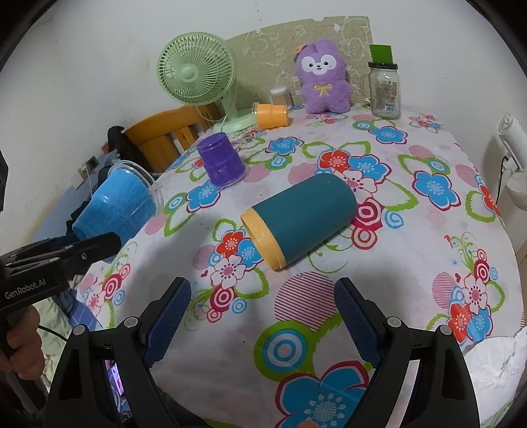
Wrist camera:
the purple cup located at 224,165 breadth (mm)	59
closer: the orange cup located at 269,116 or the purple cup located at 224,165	purple cup
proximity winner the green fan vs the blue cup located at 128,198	blue cup
